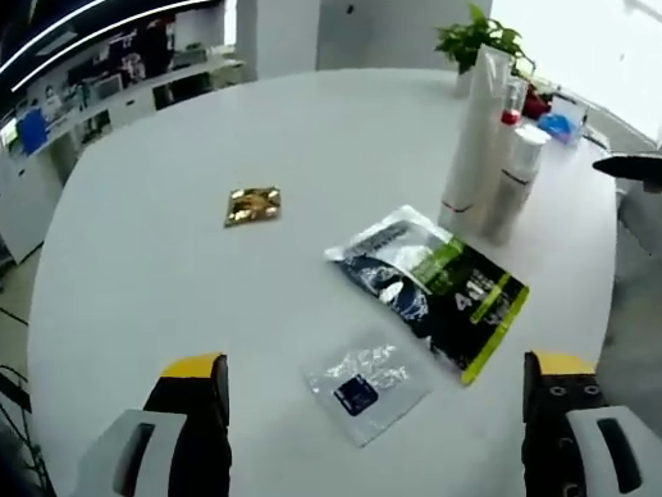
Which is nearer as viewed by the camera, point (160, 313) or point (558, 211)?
point (160, 313)

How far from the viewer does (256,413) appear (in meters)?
0.15

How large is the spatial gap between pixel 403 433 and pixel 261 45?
2.81 meters

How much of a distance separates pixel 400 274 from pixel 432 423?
122 millimetres

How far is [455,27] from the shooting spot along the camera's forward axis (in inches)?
26.65

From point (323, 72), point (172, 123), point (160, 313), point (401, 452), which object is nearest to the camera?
point (401, 452)

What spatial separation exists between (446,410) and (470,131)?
21.0cm

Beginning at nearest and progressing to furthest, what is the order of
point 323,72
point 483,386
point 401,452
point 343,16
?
1. point 401,452
2. point 483,386
3. point 323,72
4. point 343,16

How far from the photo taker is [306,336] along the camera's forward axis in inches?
7.44

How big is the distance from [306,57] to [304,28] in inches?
13.21

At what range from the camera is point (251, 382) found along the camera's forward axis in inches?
6.45

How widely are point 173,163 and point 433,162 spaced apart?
16.93 inches

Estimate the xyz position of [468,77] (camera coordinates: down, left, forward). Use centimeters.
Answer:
(-61.2, -46.6, 73.2)

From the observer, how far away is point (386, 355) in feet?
0.58

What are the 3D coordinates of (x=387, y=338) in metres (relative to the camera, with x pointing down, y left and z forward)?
(0.065, -0.039, 0.185)

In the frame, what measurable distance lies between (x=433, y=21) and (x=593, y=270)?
108.14 inches

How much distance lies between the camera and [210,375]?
0.09m

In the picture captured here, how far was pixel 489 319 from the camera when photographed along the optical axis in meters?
0.19

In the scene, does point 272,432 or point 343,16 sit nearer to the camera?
point 272,432

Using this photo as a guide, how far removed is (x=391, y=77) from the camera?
0.94 meters

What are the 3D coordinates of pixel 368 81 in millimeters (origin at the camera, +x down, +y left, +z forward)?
(-597, -116, 833)

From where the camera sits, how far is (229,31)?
327.2 cm
